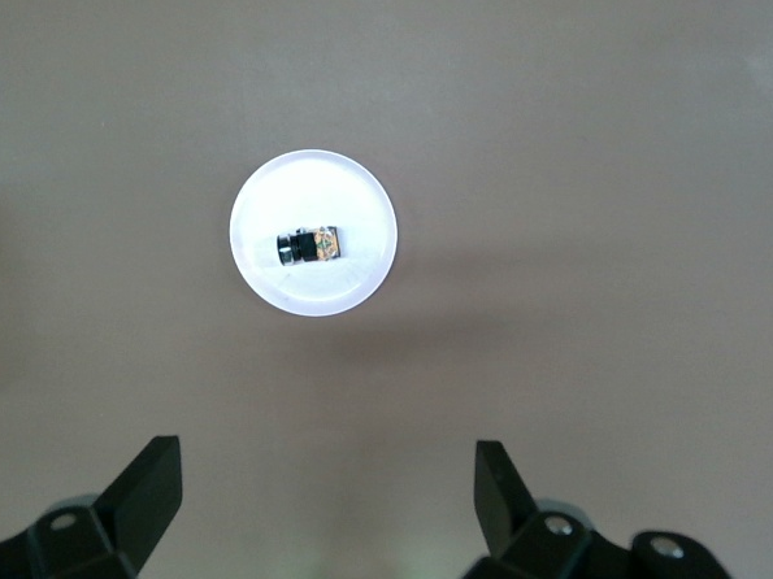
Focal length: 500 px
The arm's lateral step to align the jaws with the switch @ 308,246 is 1.9 inches left.
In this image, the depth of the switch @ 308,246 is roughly 21.9 inches.
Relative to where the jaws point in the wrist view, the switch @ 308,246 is 1.6 inches up.
